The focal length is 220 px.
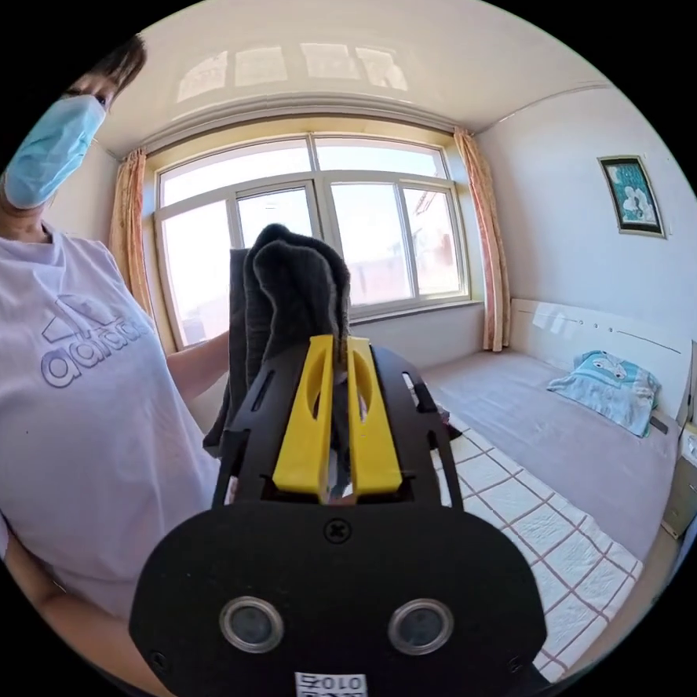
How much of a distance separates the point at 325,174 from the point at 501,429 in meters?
2.148

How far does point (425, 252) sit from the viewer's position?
187.3cm

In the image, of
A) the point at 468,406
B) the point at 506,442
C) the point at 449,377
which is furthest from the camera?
the point at 449,377

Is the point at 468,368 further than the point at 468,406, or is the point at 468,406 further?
the point at 468,368

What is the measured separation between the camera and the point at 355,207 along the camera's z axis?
64.11 inches

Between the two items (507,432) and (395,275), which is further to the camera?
(395,275)

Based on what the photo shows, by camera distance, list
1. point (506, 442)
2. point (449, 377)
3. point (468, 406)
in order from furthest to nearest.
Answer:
1. point (449, 377)
2. point (468, 406)
3. point (506, 442)

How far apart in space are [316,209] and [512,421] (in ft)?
6.395

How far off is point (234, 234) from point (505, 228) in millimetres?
2394

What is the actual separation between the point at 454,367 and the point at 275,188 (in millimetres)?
2047

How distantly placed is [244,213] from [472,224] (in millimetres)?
2038

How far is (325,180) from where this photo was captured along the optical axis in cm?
150.7

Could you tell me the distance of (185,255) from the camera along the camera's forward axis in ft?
4.521

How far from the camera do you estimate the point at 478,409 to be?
1103 millimetres

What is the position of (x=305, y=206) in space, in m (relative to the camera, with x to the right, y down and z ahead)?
(-0.333, -1.148, 1.546)

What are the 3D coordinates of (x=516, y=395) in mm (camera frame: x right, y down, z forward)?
(1060, 277, 1126)

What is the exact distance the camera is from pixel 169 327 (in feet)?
4.577

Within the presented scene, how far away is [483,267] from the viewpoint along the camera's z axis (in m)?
1.703

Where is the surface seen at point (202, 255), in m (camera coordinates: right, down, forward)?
(-1.134, -0.754, 1.422)

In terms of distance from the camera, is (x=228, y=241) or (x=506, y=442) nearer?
(x=506, y=442)

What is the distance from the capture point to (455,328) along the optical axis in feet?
5.893

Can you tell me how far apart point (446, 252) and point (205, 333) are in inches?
90.31

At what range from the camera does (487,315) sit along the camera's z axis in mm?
1787
